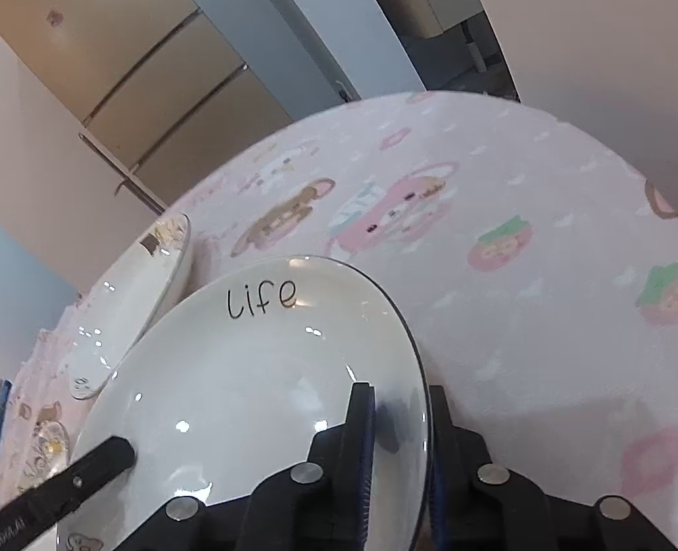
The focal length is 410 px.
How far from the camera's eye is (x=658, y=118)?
240 millimetres

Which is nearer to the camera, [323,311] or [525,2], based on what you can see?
[323,311]

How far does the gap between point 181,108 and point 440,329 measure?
123.9 centimetres

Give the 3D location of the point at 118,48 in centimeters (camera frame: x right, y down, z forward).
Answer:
(-68.9, -68.2, 95.3)

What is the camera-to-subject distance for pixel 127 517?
161 millimetres

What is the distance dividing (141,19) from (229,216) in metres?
1.008

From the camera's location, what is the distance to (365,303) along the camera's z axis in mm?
152

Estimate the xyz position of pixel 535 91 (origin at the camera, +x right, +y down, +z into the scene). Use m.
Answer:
(0.225, -0.223, 0.401)

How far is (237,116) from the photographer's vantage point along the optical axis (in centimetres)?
120.9

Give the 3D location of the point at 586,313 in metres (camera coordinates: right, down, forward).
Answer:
(0.094, 0.014, 0.134)

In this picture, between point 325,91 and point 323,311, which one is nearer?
point 323,311

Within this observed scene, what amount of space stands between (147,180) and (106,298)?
971mm

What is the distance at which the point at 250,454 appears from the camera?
16.5 centimetres

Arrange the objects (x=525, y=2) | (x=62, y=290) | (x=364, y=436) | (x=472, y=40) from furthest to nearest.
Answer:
(x=62, y=290)
(x=472, y=40)
(x=525, y=2)
(x=364, y=436)

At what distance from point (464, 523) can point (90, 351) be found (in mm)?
423

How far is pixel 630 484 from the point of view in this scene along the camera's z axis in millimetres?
87

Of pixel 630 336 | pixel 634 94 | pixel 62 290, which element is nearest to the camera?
pixel 630 336

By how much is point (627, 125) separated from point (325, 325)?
1.105 ft

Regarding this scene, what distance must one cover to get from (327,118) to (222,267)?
0.201 meters

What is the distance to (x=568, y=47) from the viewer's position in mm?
291

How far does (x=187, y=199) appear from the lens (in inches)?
20.70

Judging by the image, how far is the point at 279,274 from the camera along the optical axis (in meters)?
0.190

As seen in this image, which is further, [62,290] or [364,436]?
[62,290]
